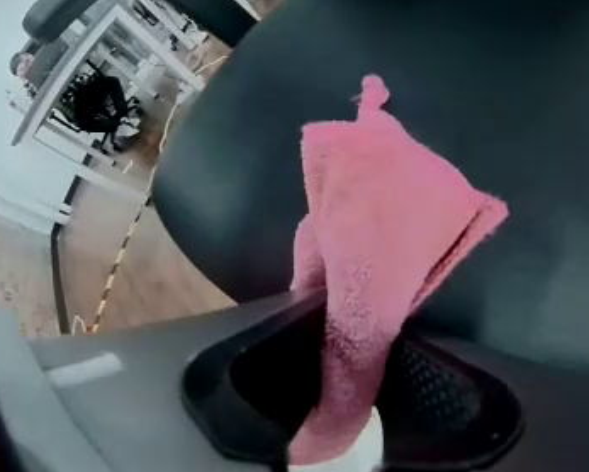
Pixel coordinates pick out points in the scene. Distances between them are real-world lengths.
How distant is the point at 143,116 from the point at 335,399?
8.537ft

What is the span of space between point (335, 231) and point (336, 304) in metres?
0.027

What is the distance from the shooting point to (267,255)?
0.140m

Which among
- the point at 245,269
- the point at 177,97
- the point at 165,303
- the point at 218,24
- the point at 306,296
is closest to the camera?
the point at 306,296

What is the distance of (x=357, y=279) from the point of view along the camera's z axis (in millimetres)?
91

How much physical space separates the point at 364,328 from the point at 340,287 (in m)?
0.017

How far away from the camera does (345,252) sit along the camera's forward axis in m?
0.093

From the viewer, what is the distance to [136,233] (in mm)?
1375

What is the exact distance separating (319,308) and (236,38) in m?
0.325

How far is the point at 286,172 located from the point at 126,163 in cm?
222.6

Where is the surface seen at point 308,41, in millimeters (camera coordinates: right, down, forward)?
(4, -162, 177)

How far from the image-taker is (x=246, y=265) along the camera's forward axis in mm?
149

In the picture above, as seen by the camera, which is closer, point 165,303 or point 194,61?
point 165,303

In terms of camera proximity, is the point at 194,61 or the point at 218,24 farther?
the point at 194,61

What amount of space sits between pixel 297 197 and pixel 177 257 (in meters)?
1.075

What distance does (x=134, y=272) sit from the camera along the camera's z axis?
4.185 feet

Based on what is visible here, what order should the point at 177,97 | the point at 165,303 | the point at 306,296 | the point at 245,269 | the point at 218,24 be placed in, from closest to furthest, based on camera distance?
the point at 306,296 < the point at 245,269 < the point at 218,24 < the point at 165,303 < the point at 177,97

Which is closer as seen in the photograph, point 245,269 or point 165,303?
point 245,269

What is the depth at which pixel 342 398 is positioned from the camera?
0.336ft

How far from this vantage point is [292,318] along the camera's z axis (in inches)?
3.38

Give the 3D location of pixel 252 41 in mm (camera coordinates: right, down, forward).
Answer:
(-58, -205, 232)

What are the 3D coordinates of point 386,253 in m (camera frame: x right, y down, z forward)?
(0.032, 0.007, 0.088)

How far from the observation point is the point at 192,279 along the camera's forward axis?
0.991 meters
